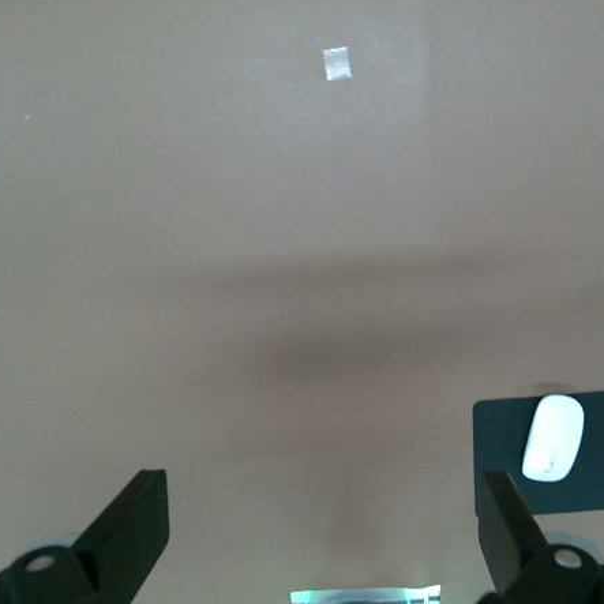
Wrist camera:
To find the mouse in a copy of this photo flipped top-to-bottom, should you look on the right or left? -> right
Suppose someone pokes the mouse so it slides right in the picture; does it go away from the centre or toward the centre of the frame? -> away from the centre
